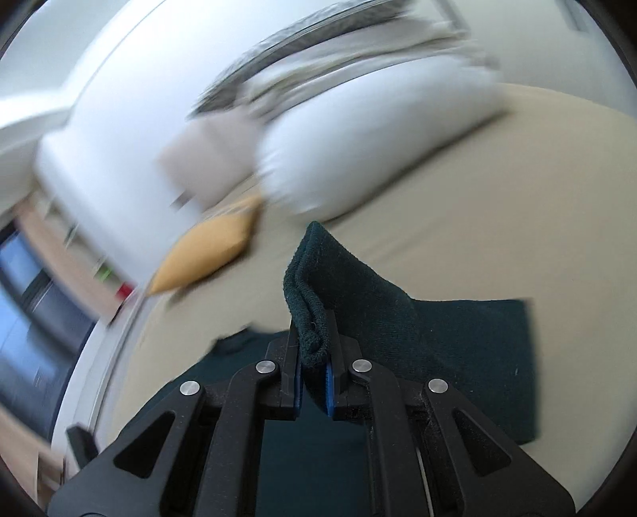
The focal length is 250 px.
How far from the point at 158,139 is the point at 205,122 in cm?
41.2

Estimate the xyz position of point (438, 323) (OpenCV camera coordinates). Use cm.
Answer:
(11.1, 5.9, 20.0)

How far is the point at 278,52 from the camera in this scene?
0.303 meters

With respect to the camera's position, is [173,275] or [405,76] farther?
[173,275]

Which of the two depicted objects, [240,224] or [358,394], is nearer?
[358,394]

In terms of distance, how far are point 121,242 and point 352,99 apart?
230.4 centimetres

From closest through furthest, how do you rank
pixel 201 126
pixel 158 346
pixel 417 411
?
pixel 417 411, pixel 158 346, pixel 201 126

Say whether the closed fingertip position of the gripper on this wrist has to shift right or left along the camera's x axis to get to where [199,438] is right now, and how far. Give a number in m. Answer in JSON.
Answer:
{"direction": "left", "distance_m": 0.034}

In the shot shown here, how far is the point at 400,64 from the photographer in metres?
0.281

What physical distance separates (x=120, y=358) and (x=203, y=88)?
191.3 cm

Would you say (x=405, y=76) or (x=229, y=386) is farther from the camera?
(x=405, y=76)

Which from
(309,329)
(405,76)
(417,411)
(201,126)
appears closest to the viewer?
(417,411)

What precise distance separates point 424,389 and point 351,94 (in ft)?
1.197

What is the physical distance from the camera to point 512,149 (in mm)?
278

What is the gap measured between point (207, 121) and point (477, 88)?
1.659 metres

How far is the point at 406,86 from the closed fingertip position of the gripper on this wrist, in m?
0.356

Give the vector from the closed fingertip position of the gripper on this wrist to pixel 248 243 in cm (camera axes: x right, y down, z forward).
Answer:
(-19.2, -8.0, 54.6)

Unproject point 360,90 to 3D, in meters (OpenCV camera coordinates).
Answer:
(0.064, -0.245, 0.295)

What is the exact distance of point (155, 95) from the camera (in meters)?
1.195

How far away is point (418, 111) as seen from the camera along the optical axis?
301mm

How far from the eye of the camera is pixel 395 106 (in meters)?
0.295

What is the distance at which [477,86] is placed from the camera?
0.898 ft

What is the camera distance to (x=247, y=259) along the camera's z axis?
0.597 m

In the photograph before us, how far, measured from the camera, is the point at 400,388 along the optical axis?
0.070 m

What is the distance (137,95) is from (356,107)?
1918 mm

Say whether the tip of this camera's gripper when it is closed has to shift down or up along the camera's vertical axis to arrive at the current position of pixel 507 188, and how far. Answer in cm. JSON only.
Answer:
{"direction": "up", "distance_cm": 13.0}

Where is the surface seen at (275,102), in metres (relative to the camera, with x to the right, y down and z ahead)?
(-0.070, -0.264, 0.352)
